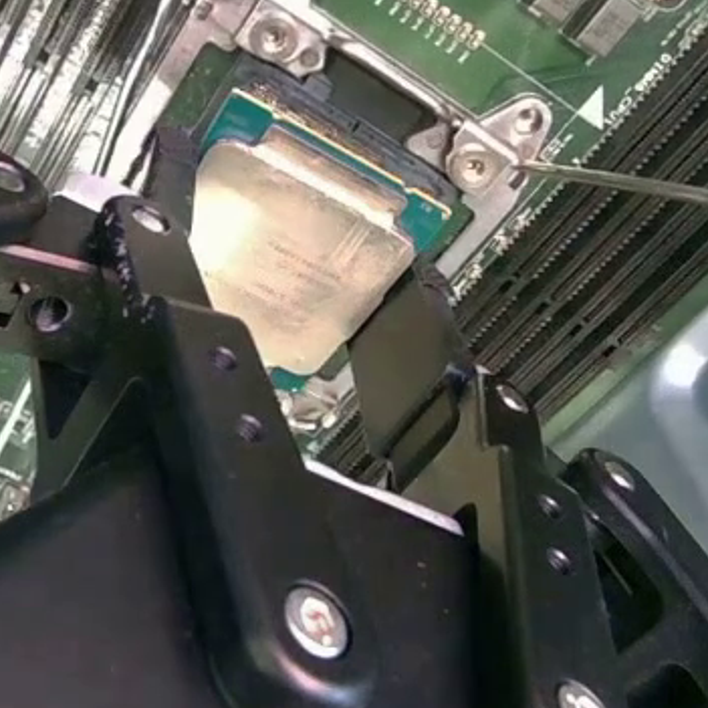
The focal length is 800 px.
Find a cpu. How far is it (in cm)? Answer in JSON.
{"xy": [299, 234], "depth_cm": 14.1}
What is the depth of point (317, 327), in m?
0.153
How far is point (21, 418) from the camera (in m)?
0.200
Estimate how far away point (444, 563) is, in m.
0.085
